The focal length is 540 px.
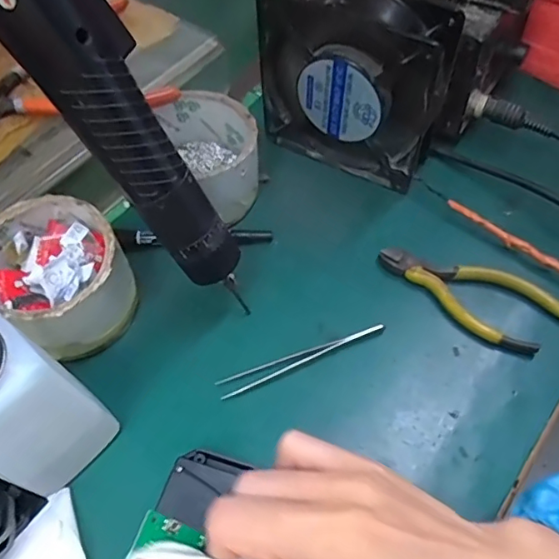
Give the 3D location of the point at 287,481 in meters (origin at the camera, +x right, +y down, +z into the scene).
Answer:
(0.004, 0.084, 0.221)

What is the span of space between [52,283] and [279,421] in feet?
0.499

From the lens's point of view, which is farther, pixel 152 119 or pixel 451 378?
pixel 451 378

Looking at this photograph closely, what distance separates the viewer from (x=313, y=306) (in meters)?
0.347

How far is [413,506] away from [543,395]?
5.34 inches

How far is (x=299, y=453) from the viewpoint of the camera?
237 millimetres

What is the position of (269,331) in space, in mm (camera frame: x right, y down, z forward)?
(-6, 33, 337)

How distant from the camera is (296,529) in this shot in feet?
0.649

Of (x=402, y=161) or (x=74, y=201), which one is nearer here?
(x=74, y=201)

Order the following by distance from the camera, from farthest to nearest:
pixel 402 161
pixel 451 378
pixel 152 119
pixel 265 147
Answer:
1. pixel 265 147
2. pixel 402 161
3. pixel 451 378
4. pixel 152 119

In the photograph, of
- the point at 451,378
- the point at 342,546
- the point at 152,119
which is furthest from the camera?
the point at 451,378

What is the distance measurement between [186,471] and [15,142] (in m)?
0.235

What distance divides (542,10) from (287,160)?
23.2 cm

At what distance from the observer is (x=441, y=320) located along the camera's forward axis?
1.115 ft

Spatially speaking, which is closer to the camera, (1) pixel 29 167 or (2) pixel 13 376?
(2) pixel 13 376

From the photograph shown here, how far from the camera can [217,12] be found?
0.754 m

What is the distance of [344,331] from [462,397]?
8.0 centimetres

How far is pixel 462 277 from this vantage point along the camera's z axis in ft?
1.147

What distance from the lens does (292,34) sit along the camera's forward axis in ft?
1.118

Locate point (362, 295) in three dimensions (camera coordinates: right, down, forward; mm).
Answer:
(54, 10, 348)

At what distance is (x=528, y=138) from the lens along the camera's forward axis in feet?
1.249

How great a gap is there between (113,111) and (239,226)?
0.478ft

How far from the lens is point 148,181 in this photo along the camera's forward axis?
26.2 cm
